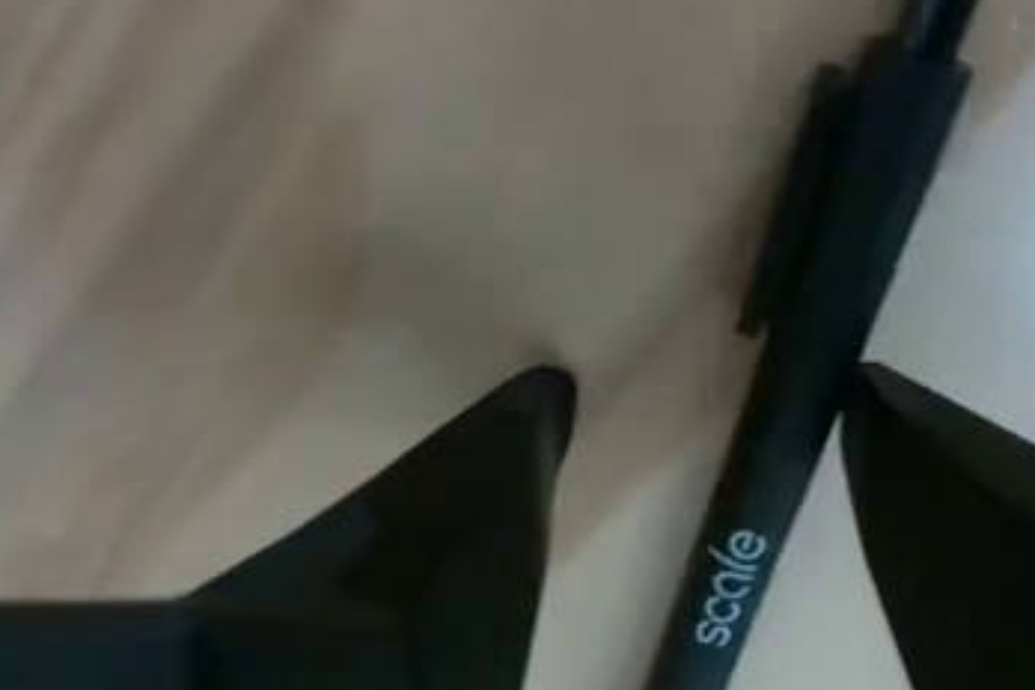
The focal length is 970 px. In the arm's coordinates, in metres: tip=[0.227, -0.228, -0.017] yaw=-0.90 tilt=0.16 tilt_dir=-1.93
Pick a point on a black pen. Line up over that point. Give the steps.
Black pen: at (825, 334)
Where the gripper would land: (687, 412)
Gap right in the picture ≈ 0.011 m
Gap up in the picture ≈ 0.017 m
Picture right, in the arm's axes = (cos(yaw), sin(yaw)) = (cos(-0.90), sin(-0.90)) = (0.622, -0.783)
Picture up, in the arm's axes = (-sin(yaw), cos(yaw)) = (0.783, 0.622)
Move = gap right × picture right + gap up × picture up = 0.011 × (0.622, -0.783) + 0.017 × (0.783, 0.622) = (0.020, 0.002) m
Goal = tip + move = (0.227, -0.228) + (0.020, 0.002) = (0.247, -0.226) m
Length of the move = √(0.020² + 0.002²) = 0.02010 m
Lined up to begin with (within 0.02 m)? 0.02010 ≥ 0.02, so no
